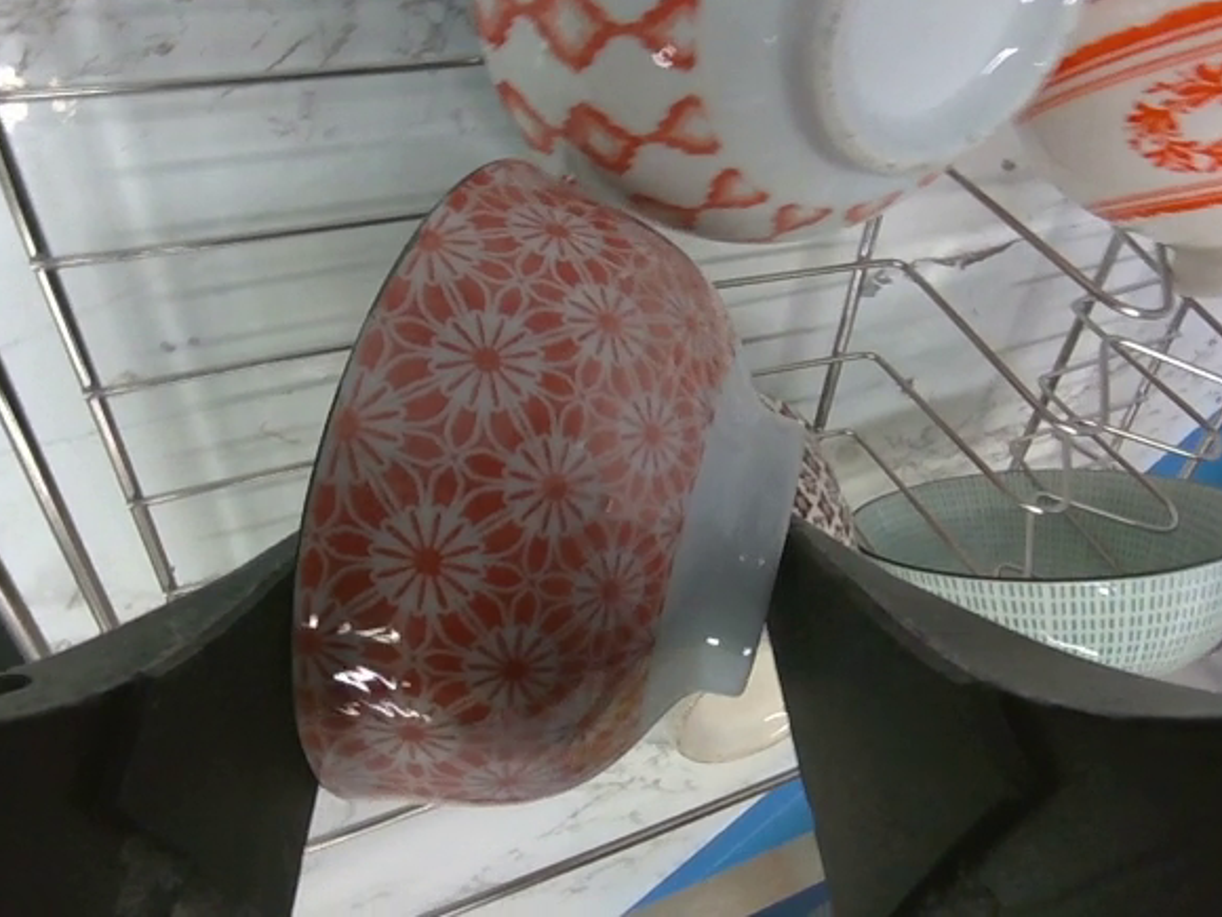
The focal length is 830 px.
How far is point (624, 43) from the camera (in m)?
0.125
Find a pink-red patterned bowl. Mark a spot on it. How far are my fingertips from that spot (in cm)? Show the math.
Where the fingertips would meet: pixel (556, 528), depth ≈ 14.9 cm
Pink-red patterned bowl: pixel (555, 483), depth ≈ 9.8 cm
Forward = object depth - fingertip depth = 9.8 - 14.9 = -5.1 cm
Right of the fingertips ≈ 0.1 cm
Down from the fingertips ≈ -1.2 cm
Straight-line distance = √(forward² + right² + down²) = √((-5.1)² + 0.1² + (-1.2)²) = 5.2 cm
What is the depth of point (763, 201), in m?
0.145
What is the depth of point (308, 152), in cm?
18.0
